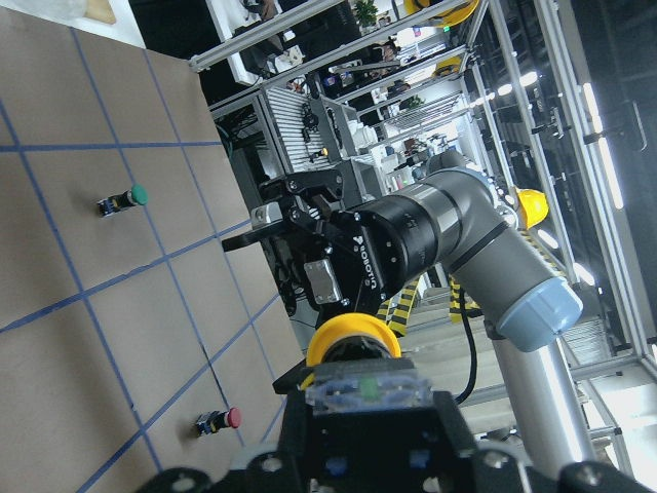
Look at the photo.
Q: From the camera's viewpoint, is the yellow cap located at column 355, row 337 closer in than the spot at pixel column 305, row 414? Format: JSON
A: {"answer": false}
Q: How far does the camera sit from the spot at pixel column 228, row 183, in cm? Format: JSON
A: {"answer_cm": 129}
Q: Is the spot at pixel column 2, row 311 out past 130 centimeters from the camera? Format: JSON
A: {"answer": false}
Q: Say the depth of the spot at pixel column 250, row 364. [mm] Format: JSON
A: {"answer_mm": 1090}
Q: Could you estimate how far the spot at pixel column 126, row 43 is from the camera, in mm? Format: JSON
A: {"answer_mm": 1063}
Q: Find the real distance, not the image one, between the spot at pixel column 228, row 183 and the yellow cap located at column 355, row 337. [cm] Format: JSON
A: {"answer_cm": 115}
